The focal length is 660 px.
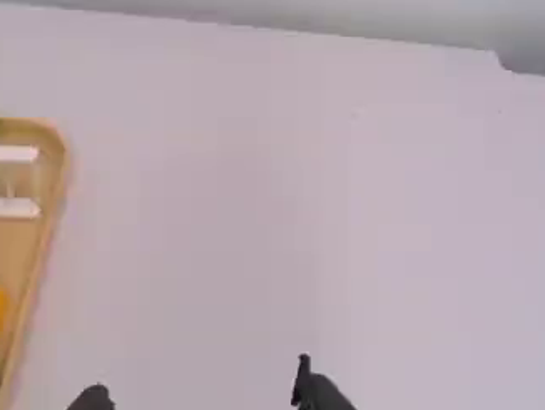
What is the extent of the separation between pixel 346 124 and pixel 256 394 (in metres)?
0.222

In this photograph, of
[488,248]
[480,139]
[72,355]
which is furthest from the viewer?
[480,139]

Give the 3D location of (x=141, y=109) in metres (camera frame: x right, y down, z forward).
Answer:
(-0.092, -0.067, 0.448)

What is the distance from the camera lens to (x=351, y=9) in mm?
566

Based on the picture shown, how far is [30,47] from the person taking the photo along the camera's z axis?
48.3 cm

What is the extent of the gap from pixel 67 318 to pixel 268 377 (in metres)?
0.105

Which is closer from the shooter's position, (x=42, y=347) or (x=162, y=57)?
(x=42, y=347)

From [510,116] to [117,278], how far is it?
0.321 metres

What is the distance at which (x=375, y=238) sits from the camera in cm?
39.7

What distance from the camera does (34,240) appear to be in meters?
0.352

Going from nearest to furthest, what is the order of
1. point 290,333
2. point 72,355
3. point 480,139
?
point 72,355, point 290,333, point 480,139

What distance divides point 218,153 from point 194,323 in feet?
0.438

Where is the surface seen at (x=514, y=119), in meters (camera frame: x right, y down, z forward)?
(0.178, -0.064, 0.502)

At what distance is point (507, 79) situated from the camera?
540mm

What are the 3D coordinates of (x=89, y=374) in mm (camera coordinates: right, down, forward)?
(-87, 80, 307)

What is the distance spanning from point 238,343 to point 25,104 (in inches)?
9.11

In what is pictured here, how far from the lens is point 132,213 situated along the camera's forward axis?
380 mm

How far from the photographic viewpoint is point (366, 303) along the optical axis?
14.25 inches

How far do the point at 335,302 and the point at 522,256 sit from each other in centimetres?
12.4

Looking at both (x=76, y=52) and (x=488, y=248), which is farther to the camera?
(x=76, y=52)

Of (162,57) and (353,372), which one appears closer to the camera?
(353,372)

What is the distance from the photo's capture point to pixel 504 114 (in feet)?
1.654

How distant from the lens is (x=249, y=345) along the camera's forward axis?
332 mm
